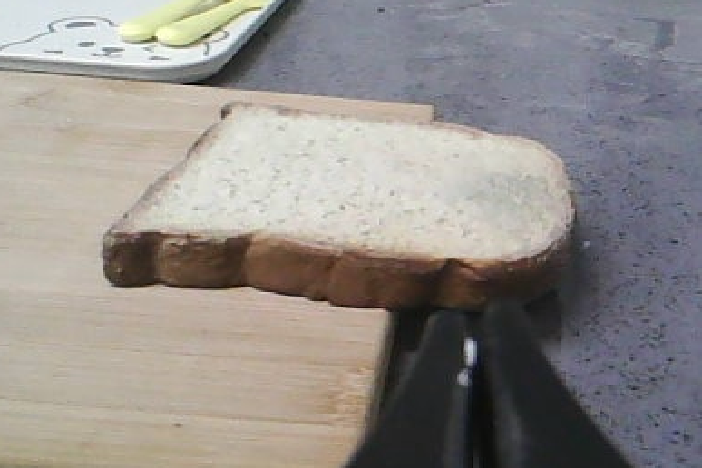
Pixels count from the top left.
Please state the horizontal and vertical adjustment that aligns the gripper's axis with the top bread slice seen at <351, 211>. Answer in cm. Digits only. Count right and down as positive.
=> -4.2, 5.3
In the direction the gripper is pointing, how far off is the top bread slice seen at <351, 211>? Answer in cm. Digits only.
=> 16.0
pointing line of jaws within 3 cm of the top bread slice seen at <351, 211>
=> No
